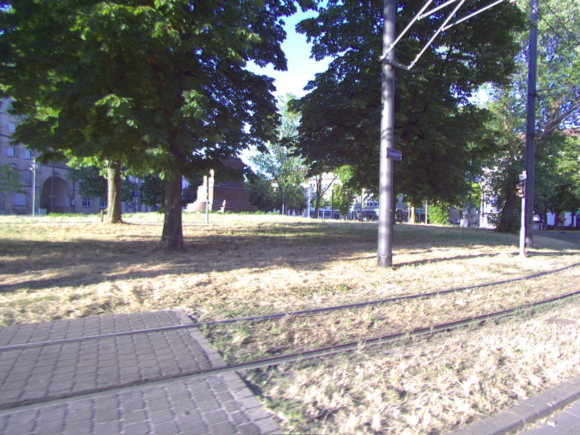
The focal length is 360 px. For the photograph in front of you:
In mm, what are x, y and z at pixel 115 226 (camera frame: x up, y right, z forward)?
(-367, -7140, 14819)

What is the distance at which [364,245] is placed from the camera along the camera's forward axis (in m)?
12.4

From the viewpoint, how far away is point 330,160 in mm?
10855

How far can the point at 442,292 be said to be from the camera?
22.8ft

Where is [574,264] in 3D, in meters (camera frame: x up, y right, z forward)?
(-1.50, 9.43, 11.60)

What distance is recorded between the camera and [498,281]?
8.31 m

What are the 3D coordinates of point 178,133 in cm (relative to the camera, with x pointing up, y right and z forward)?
(189, -261, 847)

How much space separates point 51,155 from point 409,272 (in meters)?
9.45

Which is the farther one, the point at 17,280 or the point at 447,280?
the point at 447,280

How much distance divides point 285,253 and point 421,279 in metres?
3.73

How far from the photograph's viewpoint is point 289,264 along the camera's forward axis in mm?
8641

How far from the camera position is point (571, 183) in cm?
4936

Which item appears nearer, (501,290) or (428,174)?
(501,290)

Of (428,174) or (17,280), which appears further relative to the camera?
(428,174)

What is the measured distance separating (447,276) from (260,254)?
4.90 metres

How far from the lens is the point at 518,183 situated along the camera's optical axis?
1313cm

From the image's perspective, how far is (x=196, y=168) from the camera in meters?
9.52

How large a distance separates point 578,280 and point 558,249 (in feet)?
30.4

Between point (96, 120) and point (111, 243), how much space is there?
10.9 ft

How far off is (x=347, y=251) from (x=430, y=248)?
10.5ft

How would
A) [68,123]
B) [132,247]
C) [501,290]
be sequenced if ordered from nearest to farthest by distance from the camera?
1. [501,290]
2. [68,123]
3. [132,247]

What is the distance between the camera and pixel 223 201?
120 ft

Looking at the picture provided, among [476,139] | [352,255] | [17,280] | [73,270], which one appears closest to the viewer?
[17,280]
